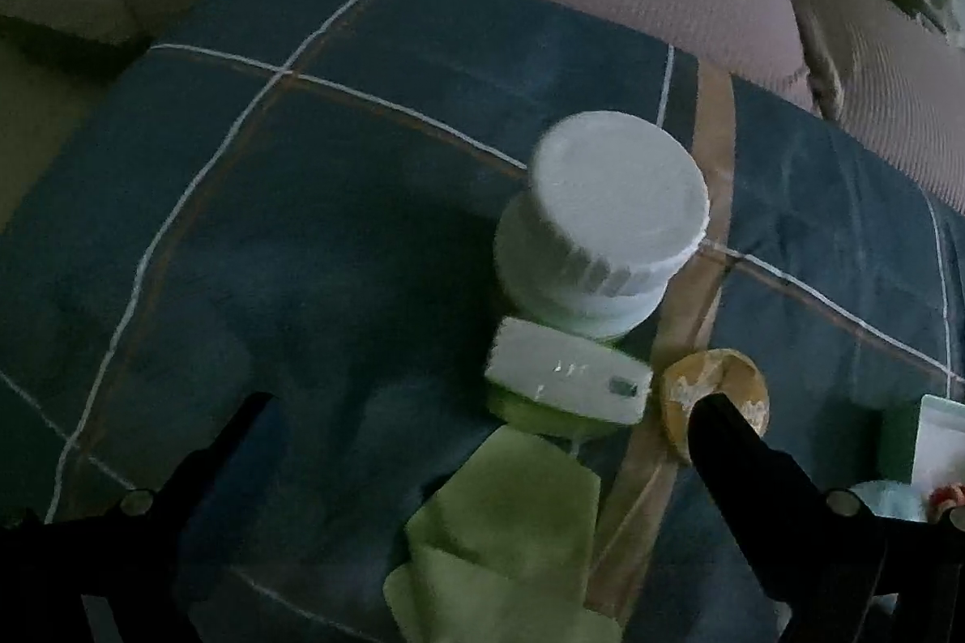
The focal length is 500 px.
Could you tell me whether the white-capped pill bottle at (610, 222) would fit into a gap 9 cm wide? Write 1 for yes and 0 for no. 1
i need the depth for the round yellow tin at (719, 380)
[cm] 18 cm.
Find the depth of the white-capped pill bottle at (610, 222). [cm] 12 cm.
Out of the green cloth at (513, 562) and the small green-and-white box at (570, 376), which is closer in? The small green-and-white box.
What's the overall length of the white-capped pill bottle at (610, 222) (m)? 0.06 m.
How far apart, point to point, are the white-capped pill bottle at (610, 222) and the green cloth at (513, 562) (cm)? 13 cm.
